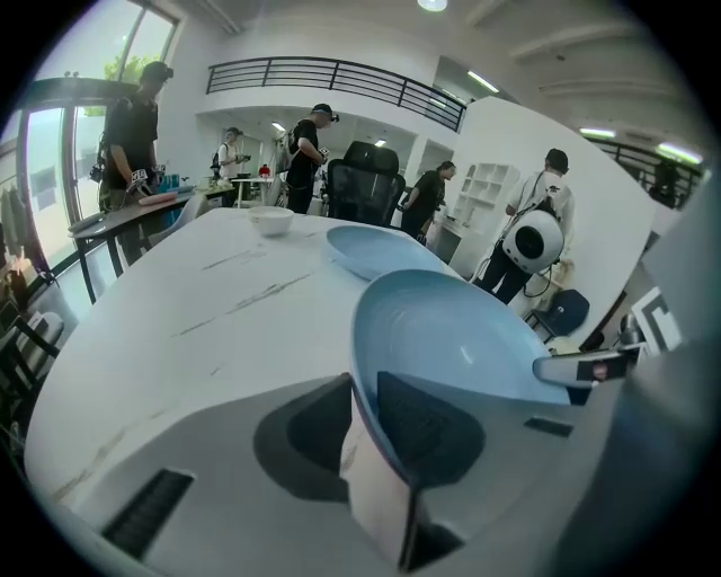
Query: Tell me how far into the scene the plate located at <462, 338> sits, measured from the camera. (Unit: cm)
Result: about 14.8 cm
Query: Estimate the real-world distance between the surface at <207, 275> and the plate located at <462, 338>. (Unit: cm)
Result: about 31.7 cm
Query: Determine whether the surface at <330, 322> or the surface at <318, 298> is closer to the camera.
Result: the surface at <330, 322>
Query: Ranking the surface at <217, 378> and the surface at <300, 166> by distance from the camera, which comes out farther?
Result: the surface at <300, 166>
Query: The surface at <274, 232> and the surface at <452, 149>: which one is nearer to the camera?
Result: the surface at <274, 232>
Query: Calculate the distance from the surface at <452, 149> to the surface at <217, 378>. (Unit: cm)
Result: about 491.4 cm
